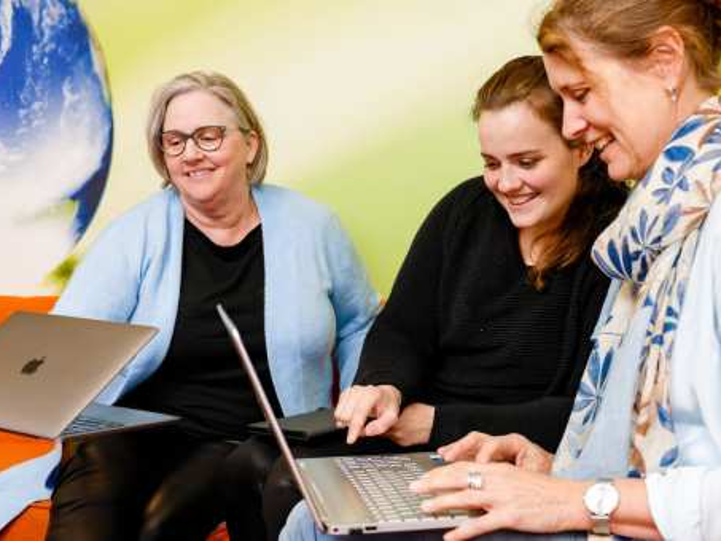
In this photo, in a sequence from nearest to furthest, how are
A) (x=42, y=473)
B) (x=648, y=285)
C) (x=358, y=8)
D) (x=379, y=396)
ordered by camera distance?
(x=648, y=285) → (x=379, y=396) → (x=42, y=473) → (x=358, y=8)

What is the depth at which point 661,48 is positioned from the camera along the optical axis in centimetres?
134

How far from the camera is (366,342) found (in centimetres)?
202

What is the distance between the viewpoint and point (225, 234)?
7.92 feet

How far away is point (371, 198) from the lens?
2.84m

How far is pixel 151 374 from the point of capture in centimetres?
230

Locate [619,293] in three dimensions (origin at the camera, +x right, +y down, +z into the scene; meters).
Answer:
(0.39, 0.03, 1.54)

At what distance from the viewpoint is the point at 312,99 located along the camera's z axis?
2.85 m

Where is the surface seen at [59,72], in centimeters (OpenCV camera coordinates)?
(-85, -56, 294)

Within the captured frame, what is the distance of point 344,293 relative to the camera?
2483 millimetres

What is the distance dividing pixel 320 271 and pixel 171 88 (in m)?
0.55

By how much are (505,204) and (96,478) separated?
94 centimetres

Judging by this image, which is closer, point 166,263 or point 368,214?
point 166,263

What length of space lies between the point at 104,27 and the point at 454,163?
1.07m

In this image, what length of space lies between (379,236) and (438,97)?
1.33 ft

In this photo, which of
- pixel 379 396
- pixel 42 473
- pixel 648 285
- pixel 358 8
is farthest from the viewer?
pixel 358 8

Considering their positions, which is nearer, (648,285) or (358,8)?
(648,285)

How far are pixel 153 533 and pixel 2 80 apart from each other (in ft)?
5.25

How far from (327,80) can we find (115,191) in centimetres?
69

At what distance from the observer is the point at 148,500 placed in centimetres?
199

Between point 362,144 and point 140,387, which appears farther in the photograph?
point 362,144

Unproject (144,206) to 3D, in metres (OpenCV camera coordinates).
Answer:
(-0.51, -0.15, 2.43)

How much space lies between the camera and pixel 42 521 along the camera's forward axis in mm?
2082
